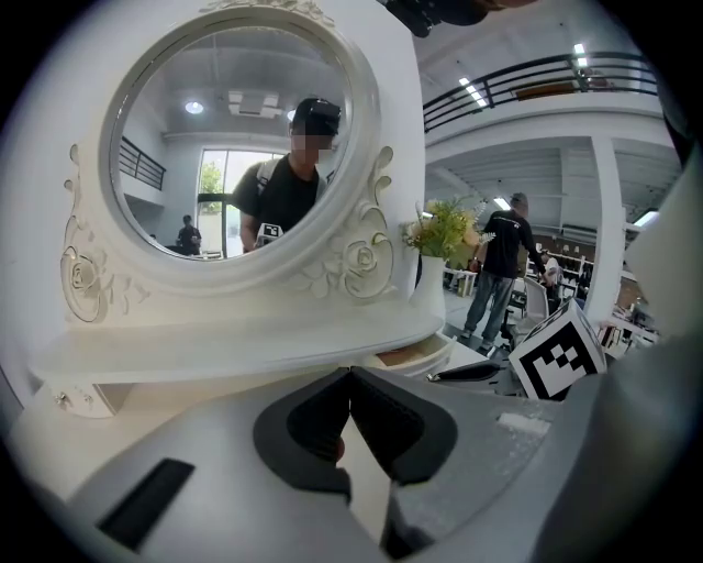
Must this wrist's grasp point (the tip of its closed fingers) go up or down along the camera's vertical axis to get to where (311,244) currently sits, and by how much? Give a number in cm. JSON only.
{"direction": "up", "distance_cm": 11.1}

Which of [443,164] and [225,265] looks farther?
[443,164]

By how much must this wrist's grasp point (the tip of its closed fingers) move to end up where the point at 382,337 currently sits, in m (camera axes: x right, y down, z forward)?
(0.036, 0.023, 0.111)

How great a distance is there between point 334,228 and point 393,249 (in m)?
0.162

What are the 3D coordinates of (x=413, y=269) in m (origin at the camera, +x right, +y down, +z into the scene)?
(0.171, -0.033, 0.437)

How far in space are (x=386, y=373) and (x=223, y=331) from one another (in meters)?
0.243

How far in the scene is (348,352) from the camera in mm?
188

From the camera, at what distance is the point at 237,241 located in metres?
0.222

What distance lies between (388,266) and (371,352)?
0.623 ft

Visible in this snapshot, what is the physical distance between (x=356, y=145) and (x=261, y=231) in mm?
217

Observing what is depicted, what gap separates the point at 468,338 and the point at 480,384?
212.6 centimetres

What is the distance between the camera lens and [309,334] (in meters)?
0.223

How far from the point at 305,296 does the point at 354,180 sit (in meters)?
0.213

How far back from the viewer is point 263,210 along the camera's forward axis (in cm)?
22.9

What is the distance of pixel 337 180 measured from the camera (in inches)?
9.73

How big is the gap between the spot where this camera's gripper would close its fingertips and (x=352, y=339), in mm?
107

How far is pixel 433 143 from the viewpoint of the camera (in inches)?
73.48

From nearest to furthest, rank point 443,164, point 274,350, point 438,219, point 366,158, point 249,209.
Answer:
1. point 274,350
2. point 249,209
3. point 366,158
4. point 438,219
5. point 443,164

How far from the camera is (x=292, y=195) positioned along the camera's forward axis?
9.44 inches

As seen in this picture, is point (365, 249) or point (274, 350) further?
point (365, 249)

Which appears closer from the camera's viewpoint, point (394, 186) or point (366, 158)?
point (366, 158)

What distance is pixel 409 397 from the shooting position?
0.065 metres

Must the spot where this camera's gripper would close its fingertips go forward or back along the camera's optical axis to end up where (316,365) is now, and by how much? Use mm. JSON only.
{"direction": "forward", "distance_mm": 79}

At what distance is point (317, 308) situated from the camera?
29.0cm

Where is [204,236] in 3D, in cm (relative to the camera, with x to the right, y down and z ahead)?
(-22.0, -6.8, 19.9)

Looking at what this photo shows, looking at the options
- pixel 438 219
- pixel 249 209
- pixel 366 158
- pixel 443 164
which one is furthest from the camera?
pixel 443 164

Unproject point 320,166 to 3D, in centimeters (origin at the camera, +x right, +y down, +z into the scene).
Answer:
(-5.2, -19.6, 24.6)
